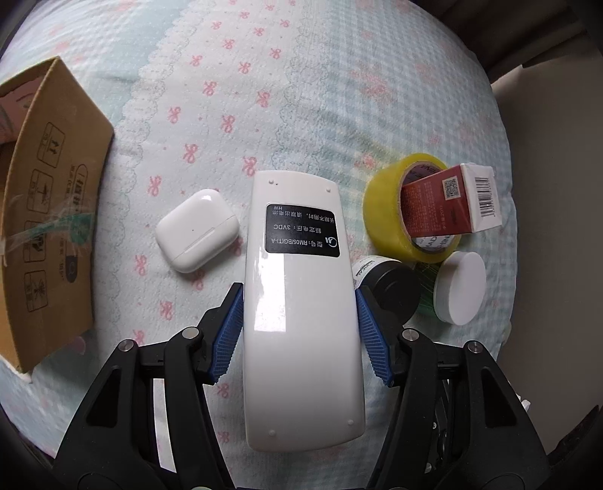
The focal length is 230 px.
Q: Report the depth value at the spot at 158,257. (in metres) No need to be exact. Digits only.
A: 0.18
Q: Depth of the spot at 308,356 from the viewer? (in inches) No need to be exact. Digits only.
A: 4
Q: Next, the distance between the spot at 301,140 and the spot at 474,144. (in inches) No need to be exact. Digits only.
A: 13
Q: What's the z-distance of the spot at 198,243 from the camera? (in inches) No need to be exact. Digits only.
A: 7
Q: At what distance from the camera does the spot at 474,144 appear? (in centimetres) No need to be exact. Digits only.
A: 31
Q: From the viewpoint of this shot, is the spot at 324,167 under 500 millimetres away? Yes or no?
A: Yes
